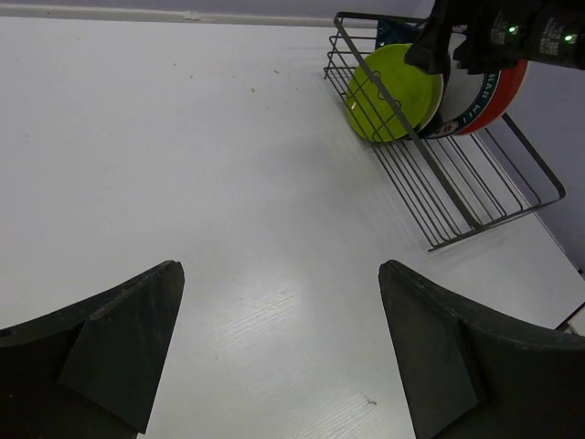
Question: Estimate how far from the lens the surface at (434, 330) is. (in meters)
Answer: About 0.093 m.

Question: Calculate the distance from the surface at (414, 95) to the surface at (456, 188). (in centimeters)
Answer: About 20.0 cm.

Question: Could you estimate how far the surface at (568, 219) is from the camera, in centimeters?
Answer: About 70.8 cm.

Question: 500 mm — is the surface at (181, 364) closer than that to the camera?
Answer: Yes.

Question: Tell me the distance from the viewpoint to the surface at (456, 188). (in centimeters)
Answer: About 64.2 cm.

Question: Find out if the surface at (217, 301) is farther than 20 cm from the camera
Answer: Yes.

